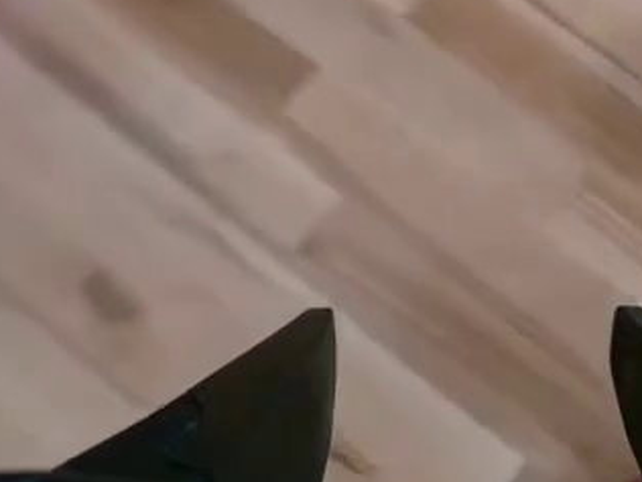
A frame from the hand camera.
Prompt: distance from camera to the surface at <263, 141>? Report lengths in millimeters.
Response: 331

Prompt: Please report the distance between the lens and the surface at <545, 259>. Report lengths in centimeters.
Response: 29.8

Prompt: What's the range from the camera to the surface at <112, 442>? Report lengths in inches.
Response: 2.7

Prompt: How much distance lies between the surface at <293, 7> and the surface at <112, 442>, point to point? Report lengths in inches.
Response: 11.9

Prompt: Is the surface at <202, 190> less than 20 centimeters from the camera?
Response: nope

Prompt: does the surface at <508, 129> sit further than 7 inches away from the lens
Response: yep

